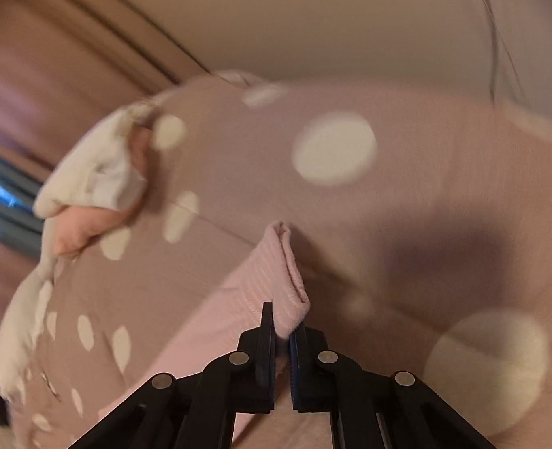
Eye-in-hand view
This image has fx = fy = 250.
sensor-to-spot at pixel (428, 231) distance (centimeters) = 12.7
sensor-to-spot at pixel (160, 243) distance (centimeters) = 29.9
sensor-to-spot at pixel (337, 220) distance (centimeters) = 16.6
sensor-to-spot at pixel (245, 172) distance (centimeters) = 25.2
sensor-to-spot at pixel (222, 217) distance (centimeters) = 24.1
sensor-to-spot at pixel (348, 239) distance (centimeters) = 15.6
